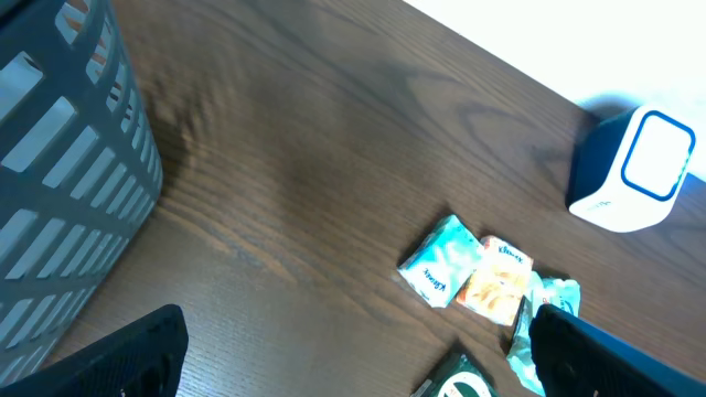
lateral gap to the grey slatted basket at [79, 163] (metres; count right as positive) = -0.122
